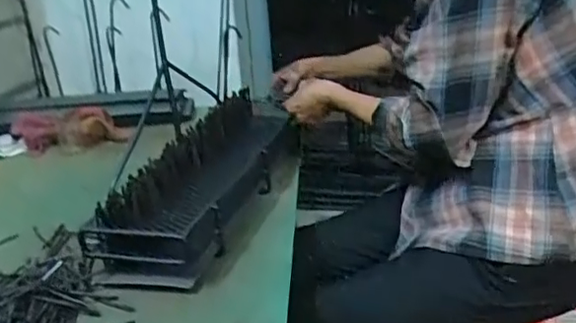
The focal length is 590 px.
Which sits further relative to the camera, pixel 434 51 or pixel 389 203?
pixel 389 203

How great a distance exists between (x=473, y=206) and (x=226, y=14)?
4.586 feet

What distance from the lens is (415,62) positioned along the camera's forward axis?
80.9 cm

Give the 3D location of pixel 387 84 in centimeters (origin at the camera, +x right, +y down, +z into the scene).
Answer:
(21.4, -16.7, 127.2)

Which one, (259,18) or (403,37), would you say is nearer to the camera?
(403,37)

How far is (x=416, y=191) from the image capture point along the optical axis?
942 millimetres

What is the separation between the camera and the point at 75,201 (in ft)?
3.48

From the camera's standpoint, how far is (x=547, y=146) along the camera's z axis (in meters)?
0.80

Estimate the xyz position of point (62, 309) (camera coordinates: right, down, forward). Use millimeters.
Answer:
(-266, 176, 697)

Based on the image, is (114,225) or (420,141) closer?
(114,225)

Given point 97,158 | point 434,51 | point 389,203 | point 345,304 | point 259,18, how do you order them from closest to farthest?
point 434,51
point 345,304
point 389,203
point 97,158
point 259,18

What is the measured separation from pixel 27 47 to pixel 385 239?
1542 millimetres

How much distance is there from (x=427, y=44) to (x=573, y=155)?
23.9cm

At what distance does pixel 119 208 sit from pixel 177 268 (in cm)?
11.2

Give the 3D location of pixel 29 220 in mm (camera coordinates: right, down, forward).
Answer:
(-430, 97, 978)

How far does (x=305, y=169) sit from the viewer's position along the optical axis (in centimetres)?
130.2

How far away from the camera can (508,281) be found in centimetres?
78.8

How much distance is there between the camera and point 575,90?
797mm

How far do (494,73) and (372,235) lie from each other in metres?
0.37

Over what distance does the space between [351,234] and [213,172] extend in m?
0.27

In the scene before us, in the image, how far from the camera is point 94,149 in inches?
51.84

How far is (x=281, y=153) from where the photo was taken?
1267 mm

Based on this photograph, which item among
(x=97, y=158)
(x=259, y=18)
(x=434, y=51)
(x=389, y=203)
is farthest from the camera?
(x=259, y=18)
